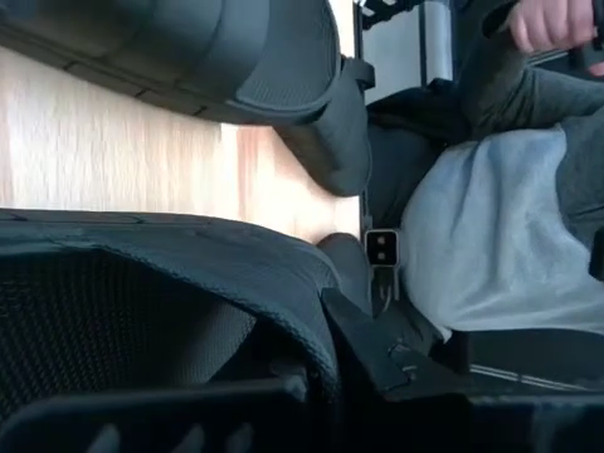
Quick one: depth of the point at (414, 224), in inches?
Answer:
34.2 inches.
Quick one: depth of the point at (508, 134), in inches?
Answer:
32.9 inches.
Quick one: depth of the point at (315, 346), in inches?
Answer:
2.9 inches.
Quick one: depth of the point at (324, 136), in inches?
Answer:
14.8 inches.
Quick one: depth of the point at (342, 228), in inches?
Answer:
18.8 inches.
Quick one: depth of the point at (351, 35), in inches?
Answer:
19.6 inches.
